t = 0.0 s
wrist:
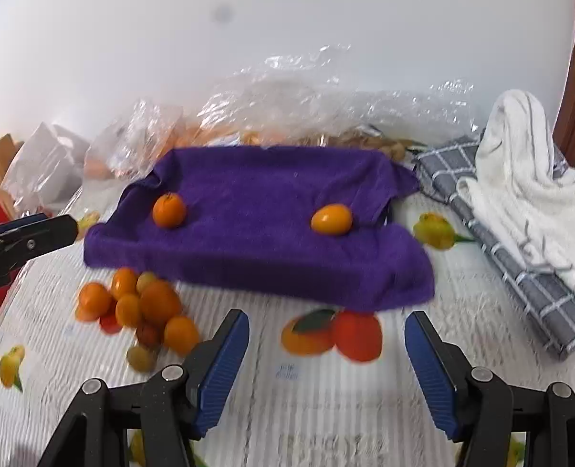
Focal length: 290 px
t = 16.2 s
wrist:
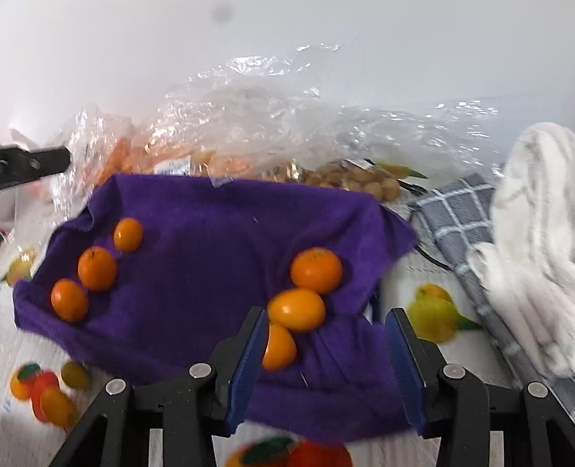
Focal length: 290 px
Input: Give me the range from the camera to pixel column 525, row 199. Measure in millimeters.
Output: Approximately 233 mm.
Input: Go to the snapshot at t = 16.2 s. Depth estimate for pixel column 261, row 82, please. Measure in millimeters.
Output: That's 315 mm.
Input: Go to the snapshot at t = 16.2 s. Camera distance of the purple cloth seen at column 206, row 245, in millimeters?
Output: It's 286 mm away.
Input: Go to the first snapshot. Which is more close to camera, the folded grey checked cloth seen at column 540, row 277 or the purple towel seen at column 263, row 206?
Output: Going with the folded grey checked cloth.
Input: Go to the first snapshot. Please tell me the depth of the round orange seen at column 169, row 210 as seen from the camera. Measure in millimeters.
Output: The camera is 326 mm from the round orange seen at column 169, row 210.
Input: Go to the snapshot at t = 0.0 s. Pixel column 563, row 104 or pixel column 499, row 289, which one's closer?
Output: Pixel column 499, row 289, I think.
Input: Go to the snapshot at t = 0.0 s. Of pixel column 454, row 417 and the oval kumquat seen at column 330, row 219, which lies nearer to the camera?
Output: Pixel column 454, row 417 is nearer the lens.
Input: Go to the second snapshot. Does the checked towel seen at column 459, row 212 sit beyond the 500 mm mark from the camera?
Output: no
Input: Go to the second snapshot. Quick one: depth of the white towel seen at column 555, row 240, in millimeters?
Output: 163 mm or so.
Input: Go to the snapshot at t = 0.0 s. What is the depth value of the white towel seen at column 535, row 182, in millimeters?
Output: 217 mm or so.
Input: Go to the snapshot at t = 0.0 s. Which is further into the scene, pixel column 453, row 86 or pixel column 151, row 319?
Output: The more distant is pixel column 453, row 86.
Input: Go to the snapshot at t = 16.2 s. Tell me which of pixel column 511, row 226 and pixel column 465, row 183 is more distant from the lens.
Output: Pixel column 465, row 183 is deeper.
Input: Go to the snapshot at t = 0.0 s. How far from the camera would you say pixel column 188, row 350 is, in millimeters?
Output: Estimated at 218 mm.
